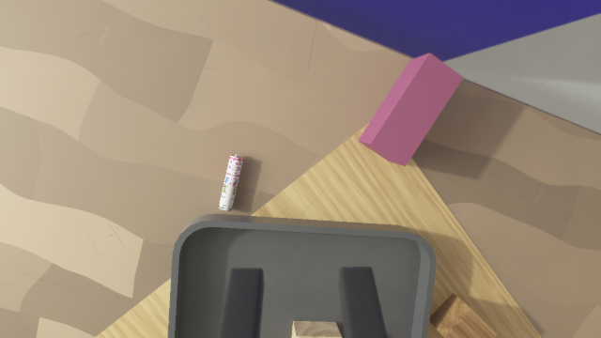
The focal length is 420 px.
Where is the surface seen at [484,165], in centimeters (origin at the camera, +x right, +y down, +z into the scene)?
(15.9, -0.3, 36.0)

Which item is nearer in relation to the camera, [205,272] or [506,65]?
[205,272]

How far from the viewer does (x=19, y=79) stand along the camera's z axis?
12.26 inches

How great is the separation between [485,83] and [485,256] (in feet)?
3.390

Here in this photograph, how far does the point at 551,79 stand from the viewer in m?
1.285

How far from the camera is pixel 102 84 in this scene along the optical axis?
0.318 meters

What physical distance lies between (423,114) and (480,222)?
0.411 ft

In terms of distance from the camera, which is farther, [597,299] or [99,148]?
[597,299]

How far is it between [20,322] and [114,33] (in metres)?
0.241

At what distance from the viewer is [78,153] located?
1.057 ft

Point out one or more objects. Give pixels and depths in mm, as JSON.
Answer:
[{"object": "battery", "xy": [230, 182], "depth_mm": 327}, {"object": "cube", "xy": [459, 320], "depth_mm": 340}, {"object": "block", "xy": [410, 109], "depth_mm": 306}]

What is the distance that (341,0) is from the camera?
0.955 meters

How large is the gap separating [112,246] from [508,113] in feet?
1.143

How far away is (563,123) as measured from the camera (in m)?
0.364

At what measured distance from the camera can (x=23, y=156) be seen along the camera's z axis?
31.8 cm

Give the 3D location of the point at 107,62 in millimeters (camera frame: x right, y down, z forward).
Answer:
(-147, -81, 317)

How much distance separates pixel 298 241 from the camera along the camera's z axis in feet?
1.135
